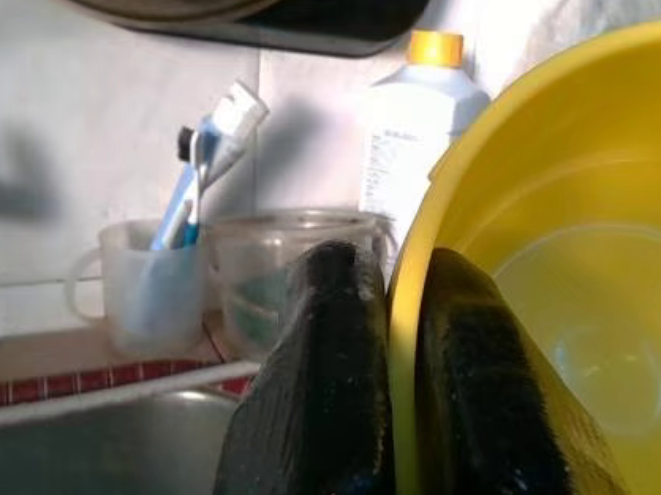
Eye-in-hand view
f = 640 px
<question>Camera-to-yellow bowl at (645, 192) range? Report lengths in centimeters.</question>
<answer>13.5</answer>
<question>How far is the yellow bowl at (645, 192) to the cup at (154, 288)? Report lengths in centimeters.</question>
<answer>34.2</answer>
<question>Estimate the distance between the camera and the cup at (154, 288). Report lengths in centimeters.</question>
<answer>41.6</answer>
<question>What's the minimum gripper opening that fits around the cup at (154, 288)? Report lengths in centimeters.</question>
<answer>8.9</answer>
